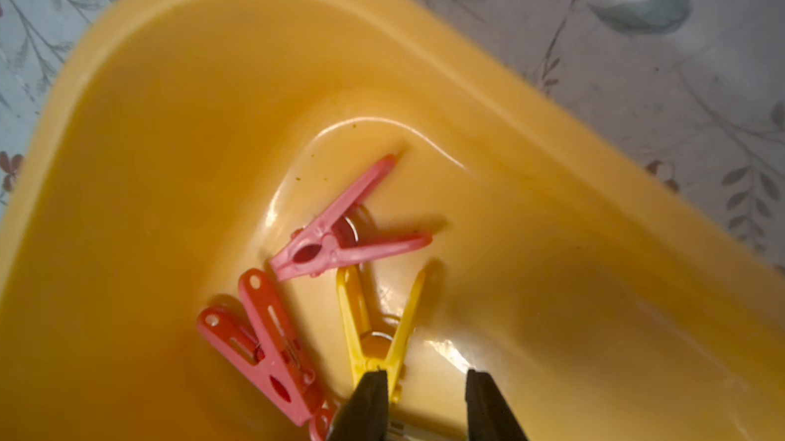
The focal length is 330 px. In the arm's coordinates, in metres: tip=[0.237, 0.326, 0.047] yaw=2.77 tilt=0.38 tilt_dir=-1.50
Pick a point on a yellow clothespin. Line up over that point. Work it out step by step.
Yellow clothespin: at (403, 337)
Going straight down, the gripper lands at: (440, 342)
Error right in the picture ≈ -0.011 m
Error up in the picture ≈ 0.006 m
Picture right, in the arm's axes = (cos(yaw), sin(yaw)) = (cos(2.77), sin(2.77)) = (-0.932, 0.363)
Picture up, in the arm's axes = (-sin(yaw), cos(yaw)) = (-0.363, -0.932)
Move = error right × picture right + error up × picture up = -0.011 × (-0.932, 0.363) + 0.006 × (-0.363, -0.932) = (0.008, -0.010) m
New position = tip + move = (0.237, 0.326) + (0.008, -0.010) = (0.245, 0.316) m
Distance to move = √(0.008² + (-0.010)²) = 0.013 m
Lined up already (within 0.02 m)? 0.013 < 0.02, so yes
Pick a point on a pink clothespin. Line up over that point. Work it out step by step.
Pink clothespin: at (342, 246)
Going straight down, the gripper lands at: (440, 342)
Error right in the picture ≈ -0.032 m
Error up in the picture ≈ 0.035 m
Picture right, in the arm's axes = (cos(yaw), sin(yaw)) = (cos(2.77), sin(2.77)) = (-0.932, 0.363)
Picture up, in the arm's axes = (-sin(yaw), cos(yaw)) = (-0.363, -0.932)
Move = error right × picture right + error up × picture up = -0.032 × (-0.932, 0.363) + 0.035 × (-0.363, -0.932) = (0.017, -0.044) m
New position = tip + move = (0.237, 0.326) + (0.017, -0.044) = (0.254, 0.282) m
Distance to move = √(0.017² + (-0.044)²) = 0.047 m
Lined up already (within 0.02 m)? 0.047 ≥ 0.02, so no
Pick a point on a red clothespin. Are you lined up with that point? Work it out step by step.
Red clothespin: at (263, 349)
Going straight down, the gripper lands at: (440, 342)
Error right in the picture ≈ -0.063 m
Error up in the picture ≈ -0.003 m
Picture right, in the arm's axes = (cos(yaw), sin(yaw)) = (cos(2.77), sin(2.77)) = (-0.932, 0.363)
Picture up, in the arm's axes = (-sin(yaw), cos(yaw)) = (-0.363, -0.932)
Move = error right × picture right + error up × picture up = -0.063 × (-0.932, 0.363) + (-0.003) × (-0.363, -0.932) = (0.060, -0.020) m
New position = tip + move = (0.237, 0.326) + (0.060, -0.020) = (0.297, 0.306) m
Distance to move = √(0.060² + (-0.020)²) = 0.063 m
Lined up (within 0.02 m)? 0.063 ≥ 0.02, so no
